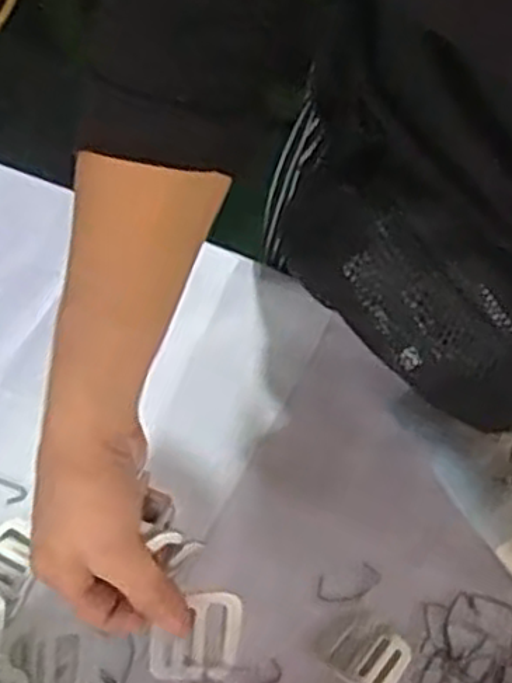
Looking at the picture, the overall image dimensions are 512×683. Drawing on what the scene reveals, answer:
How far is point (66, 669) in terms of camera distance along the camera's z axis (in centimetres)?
50.3

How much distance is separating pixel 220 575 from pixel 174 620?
0.408 feet

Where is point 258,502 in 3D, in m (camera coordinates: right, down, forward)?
(0.002, 0.101, 0.564)

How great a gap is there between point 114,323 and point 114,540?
0.095m

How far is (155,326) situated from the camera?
415mm

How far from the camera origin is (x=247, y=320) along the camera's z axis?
645 millimetres

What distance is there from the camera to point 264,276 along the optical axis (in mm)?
670

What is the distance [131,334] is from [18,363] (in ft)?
0.822

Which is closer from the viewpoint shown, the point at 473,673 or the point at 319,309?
the point at 473,673

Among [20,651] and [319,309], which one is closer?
[20,651]

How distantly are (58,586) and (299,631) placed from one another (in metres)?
0.160

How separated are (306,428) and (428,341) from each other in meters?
0.182

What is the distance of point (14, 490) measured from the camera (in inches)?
22.44

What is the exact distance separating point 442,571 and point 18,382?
0.308m

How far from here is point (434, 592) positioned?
528 mm

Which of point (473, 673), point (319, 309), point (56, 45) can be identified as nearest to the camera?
point (473, 673)

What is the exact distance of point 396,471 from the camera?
0.570 metres

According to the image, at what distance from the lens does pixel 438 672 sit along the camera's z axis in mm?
501

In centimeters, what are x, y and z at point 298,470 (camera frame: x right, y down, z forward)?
(2.7, 8.3, 57.7)

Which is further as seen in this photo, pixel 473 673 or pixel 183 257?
pixel 473 673

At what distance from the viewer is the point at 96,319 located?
39.4 centimetres

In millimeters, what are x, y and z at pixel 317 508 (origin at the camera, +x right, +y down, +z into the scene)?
(39, 105, 562)

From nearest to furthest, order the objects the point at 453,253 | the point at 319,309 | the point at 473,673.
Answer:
1. the point at 453,253
2. the point at 473,673
3. the point at 319,309
